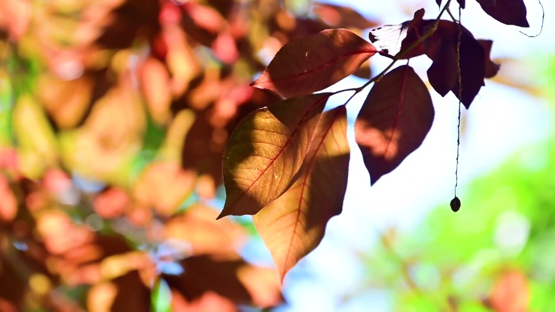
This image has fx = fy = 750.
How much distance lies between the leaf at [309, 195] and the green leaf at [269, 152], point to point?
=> 4.5 centimetres
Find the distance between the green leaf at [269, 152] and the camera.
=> 27.5 centimetres
